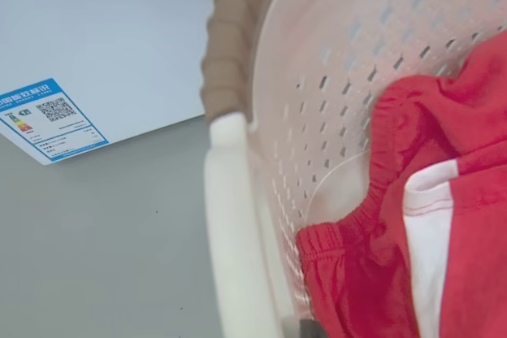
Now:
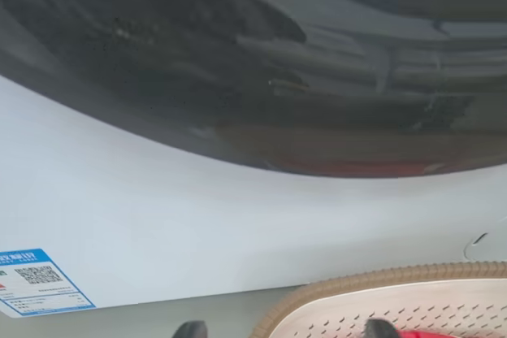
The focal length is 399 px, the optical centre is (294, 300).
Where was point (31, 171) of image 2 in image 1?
out of view
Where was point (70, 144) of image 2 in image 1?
out of view
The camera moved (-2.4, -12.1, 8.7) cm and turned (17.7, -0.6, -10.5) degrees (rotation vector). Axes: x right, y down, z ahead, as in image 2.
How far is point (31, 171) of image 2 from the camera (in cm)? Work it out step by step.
Same point in image 1: out of view, so can't triangulate
Depth ≈ 20.4 cm
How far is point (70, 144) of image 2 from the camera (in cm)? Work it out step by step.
Same point in image 1: out of view, so can't triangulate
Depth ≈ 19.0 cm
